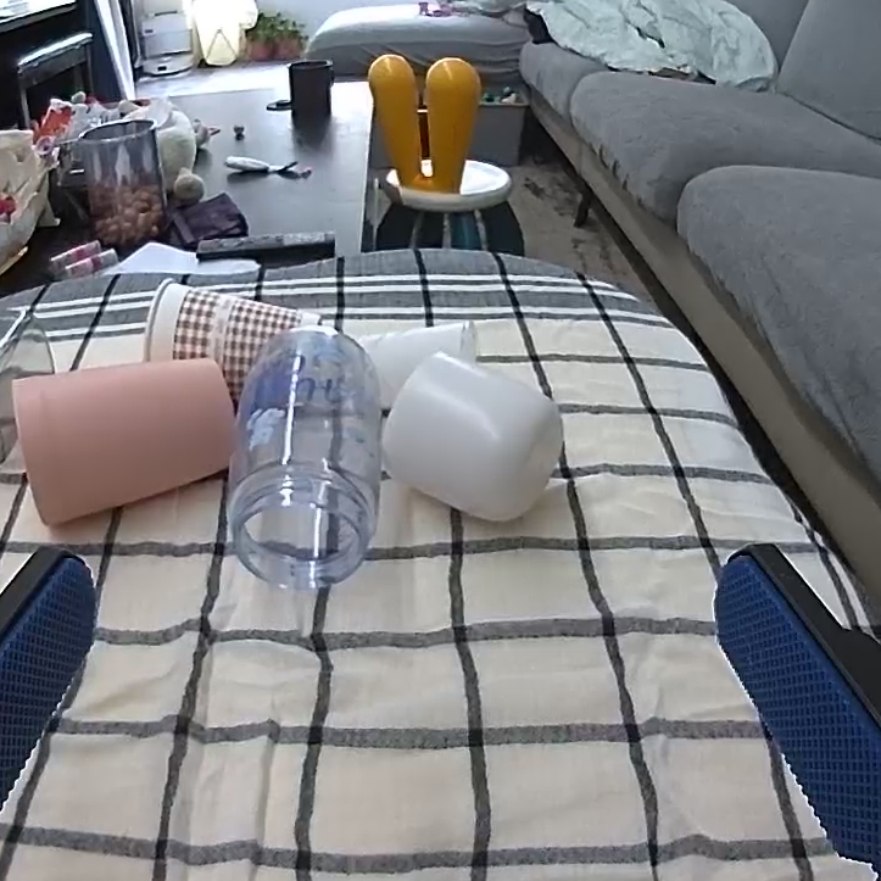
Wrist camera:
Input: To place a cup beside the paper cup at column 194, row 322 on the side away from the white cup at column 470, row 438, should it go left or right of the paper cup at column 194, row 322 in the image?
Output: left
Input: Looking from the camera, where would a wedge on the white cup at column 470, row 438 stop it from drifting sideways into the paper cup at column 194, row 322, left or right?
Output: left
